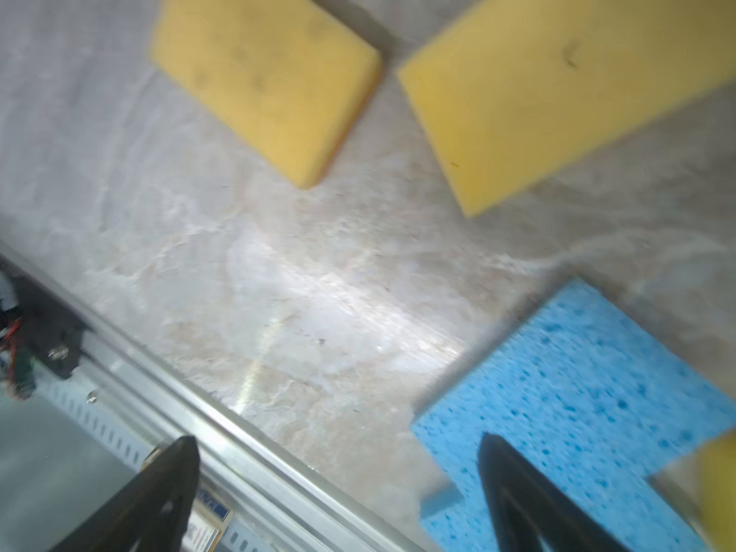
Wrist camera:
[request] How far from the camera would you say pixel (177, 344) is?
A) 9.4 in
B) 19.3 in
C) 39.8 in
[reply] A
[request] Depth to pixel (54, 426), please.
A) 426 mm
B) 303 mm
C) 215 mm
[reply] B
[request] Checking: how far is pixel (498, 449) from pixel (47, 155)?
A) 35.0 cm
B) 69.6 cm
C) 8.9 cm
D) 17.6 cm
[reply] A
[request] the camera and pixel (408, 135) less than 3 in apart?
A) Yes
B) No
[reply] B
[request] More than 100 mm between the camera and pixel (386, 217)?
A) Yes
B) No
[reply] A
